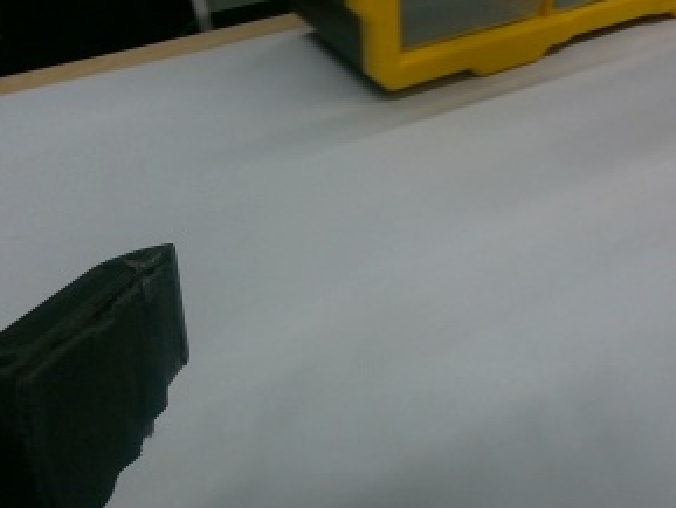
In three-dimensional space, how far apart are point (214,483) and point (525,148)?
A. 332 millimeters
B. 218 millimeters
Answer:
B
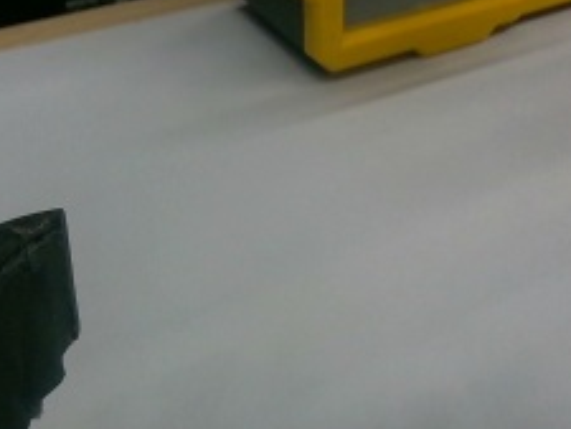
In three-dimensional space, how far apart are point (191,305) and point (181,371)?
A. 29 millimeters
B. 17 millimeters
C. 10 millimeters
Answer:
A
